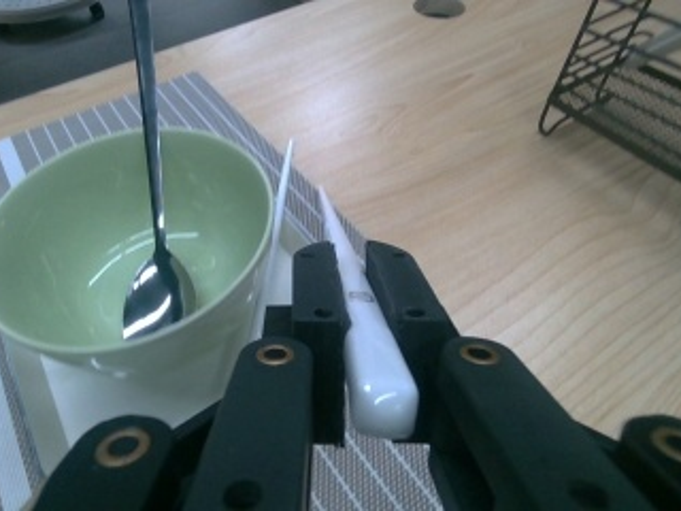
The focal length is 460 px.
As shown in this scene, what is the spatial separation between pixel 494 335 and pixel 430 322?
171 mm

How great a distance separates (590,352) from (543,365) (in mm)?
25

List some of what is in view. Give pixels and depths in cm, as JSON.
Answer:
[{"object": "metal spoon", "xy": [152, 160], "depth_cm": 21.6}, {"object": "pale green bowl", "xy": [71, 237], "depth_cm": 21.3}, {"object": "white square plate", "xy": [113, 397], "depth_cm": 20.2}]

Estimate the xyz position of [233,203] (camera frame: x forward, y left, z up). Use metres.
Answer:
(0.226, 0.054, 0.026)

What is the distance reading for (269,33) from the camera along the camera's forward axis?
1.376ft

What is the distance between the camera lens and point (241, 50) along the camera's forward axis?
39.9cm

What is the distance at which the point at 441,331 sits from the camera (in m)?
0.078

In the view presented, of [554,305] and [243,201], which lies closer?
[243,201]

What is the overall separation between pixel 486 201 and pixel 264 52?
237 millimetres

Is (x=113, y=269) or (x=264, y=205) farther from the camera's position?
(x=113, y=269)

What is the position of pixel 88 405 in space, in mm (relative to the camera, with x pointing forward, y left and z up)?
(199, 114, -68)

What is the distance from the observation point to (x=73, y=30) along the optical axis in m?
1.609

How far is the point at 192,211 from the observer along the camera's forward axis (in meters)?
0.242

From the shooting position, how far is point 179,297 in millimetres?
204

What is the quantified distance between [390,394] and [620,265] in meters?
0.244

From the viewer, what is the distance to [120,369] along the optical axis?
0.553 feet

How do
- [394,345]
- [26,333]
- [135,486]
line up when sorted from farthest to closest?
[26,333] > [394,345] > [135,486]

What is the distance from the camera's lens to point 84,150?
0.210 metres
